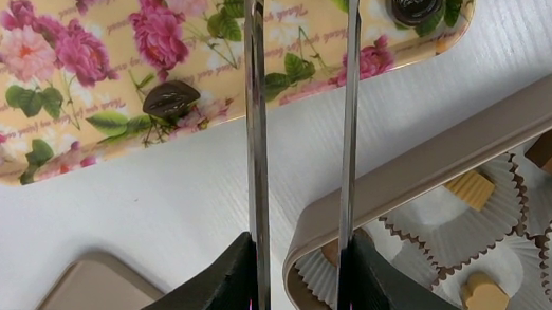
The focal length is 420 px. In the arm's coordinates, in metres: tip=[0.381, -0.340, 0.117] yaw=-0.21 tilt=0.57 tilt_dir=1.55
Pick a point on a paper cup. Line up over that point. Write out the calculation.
Paper cup: pixel (437, 220)
Where the gripper would land: (322, 172)
Error right in the picture ≈ 0.068 m
Error up in the picture ≈ -0.026 m
Picture right, in the arm's axes = (cos(yaw), sin(yaw)) = (cos(-0.21), sin(-0.21)) = (0.978, -0.208)
Picture up, in the arm's axes = (-sin(yaw), cos(yaw)) = (0.208, 0.978)
Move = error right × picture right + error up × picture up = 0.068 × (0.978, -0.208) + (-0.026) × (0.208, 0.978) = (0.061, -0.040) m
Goal = tip + move = (0.381, -0.340) + (0.061, -0.040) = (0.442, -0.380) m
Distance to move = √(0.061² + (-0.040)²) = 0.073 m
Lined up to begin with (within 0.02 m)? 0.073 ≥ 0.02, so no
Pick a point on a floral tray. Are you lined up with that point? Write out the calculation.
Floral tray: pixel (66, 69)
Where the gripper would land: (322, 172)
Error right in the picture ≈ -0.147 m
Error up in the picture ≈ 0.058 m
Picture right, in the arm's axes = (cos(yaw), sin(yaw)) = (cos(-0.21), sin(-0.21)) = (0.978, -0.208)
Picture up, in the arm's axes = (-sin(yaw), cos(yaw)) = (0.208, 0.978)
Move = error right × picture right + error up × picture up = -0.147 × (0.978, -0.208) + 0.058 × (0.208, 0.978) = (-0.132, 0.087) m
Goal = tip + move = (0.381, -0.340) + (-0.132, 0.087) = (0.249, -0.253) m
Distance to move = √((-0.132)² + 0.087²) = 0.158 m
Lined up (within 0.02 m)? 0.158 ≥ 0.02, so no
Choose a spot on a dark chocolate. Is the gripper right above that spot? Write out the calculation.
Dark chocolate: pixel (171, 98)
Where the gripper would land: (322, 172)
Error right in the picture ≈ -0.082 m
Error up in the picture ≈ 0.042 m
Picture right, in the arm's axes = (cos(yaw), sin(yaw)) = (cos(-0.21), sin(-0.21)) = (0.978, -0.208)
Picture up, in the arm's axes = (-sin(yaw), cos(yaw)) = (0.208, 0.978)
Move = error right × picture right + error up × picture up = -0.082 × (0.978, -0.208) + 0.042 × (0.208, 0.978) = (-0.071, 0.058) m
Goal = tip + move = (0.381, -0.340) + (-0.071, 0.058) = (0.310, -0.282) m
Distance to move = √((-0.071)² + 0.058²) = 0.092 m
Lined up (within 0.02 m)? 0.092 ≥ 0.02, so no
